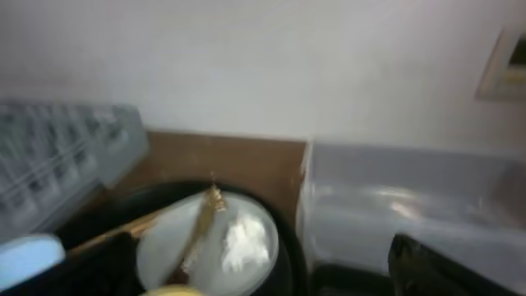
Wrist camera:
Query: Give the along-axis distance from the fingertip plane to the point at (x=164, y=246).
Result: 209 mm.
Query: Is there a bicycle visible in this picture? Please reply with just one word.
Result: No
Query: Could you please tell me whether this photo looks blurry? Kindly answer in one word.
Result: Yes
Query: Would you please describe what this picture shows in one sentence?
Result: A blurry view shows a clear, see-through container on the right, a grey rack-like object on the left, and a dark round container holding pale items between them, all in front of a plain, light wall.
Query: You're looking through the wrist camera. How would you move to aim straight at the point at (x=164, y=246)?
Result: 136 mm to the left, 211 mm down.
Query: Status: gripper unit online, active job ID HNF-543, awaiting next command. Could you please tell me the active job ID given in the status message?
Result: The job ID is HNF-543.
